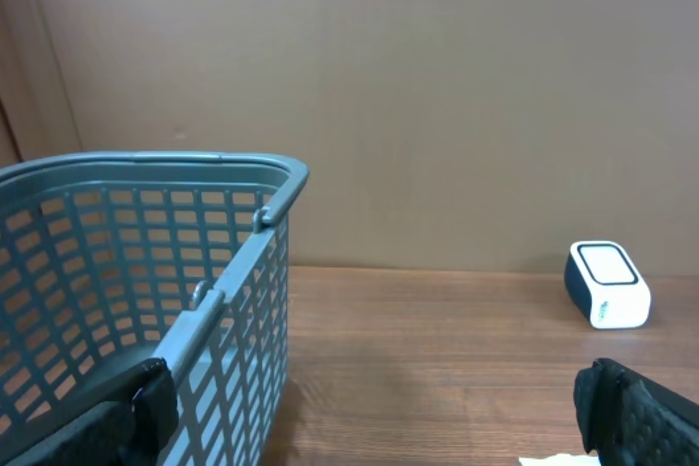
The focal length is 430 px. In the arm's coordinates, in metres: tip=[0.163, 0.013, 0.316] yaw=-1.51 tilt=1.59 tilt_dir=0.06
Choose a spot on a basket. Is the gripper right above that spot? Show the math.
Basket: at (223, 294)
Spot straight below the gripper: below the picture
Offset right in the picture ≈ -0.080 m
Offset up in the picture ≈ 0.112 m
Picture right, in the arm's axes = (cos(yaw), sin(yaw)) = (cos(-1.51), sin(-1.51)) = (0.061, -0.998)
Picture up, in the arm's axes = (-sin(yaw), cos(yaw)) = (0.998, 0.061)
Move = offset right × picture right + offset up × picture up = -0.080 × (0.061, -0.998) + 0.112 × (0.998, 0.061) = (0.107, 0.087) m
Goal = tip + move = (0.163, 0.013) + (0.107, 0.087) = (0.270, 0.100) m
Distance to move = √(0.107² + 0.087²) = 0.138 m
Lined up (within 0.02 m)? 0.138 ≥ 0.02, so no
